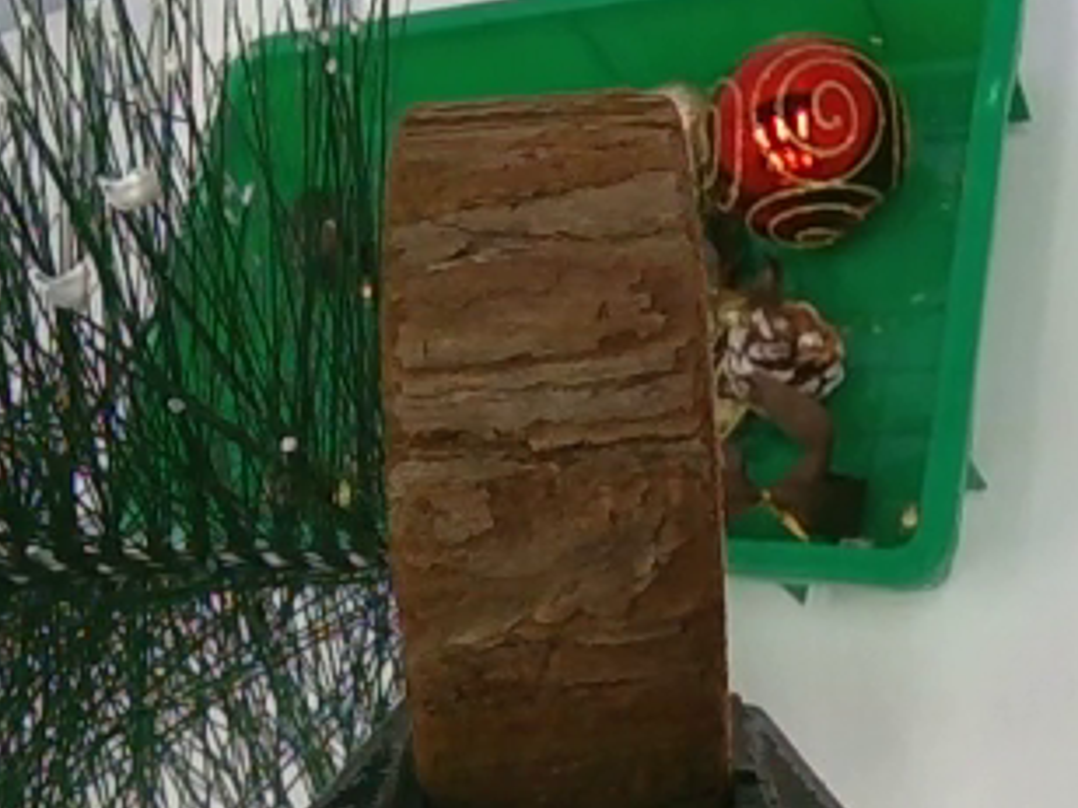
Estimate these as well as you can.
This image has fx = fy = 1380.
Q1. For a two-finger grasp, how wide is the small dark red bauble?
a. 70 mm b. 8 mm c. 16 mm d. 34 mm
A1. a

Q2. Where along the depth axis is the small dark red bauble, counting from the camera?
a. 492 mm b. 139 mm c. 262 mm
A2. a

